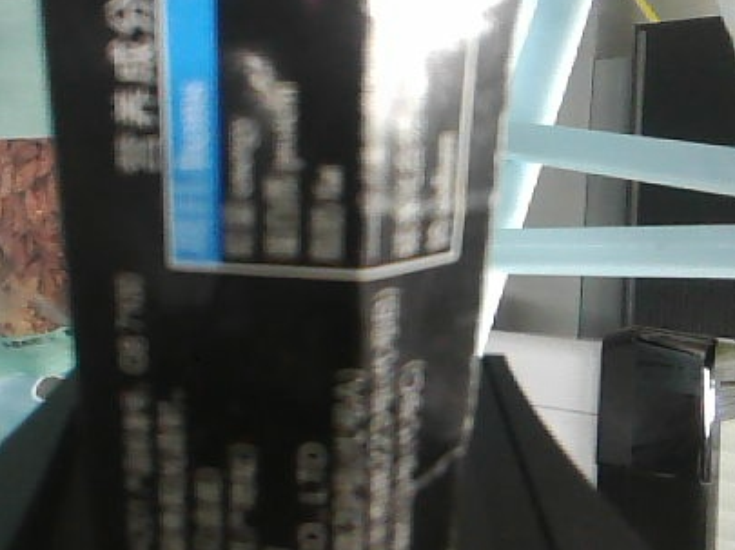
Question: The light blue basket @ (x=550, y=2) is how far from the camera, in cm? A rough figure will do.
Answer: 33 cm, roughly.

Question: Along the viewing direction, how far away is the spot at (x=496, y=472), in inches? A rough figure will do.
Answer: Depth: 3 in.

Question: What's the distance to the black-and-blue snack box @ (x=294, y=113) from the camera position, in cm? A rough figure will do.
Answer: Close to 7 cm.

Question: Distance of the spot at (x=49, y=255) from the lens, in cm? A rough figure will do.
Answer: It's roughly 29 cm from the lens.

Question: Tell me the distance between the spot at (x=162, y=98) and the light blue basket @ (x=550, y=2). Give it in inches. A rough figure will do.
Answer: I'd say 12 in.

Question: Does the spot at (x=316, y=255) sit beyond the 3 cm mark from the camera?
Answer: yes

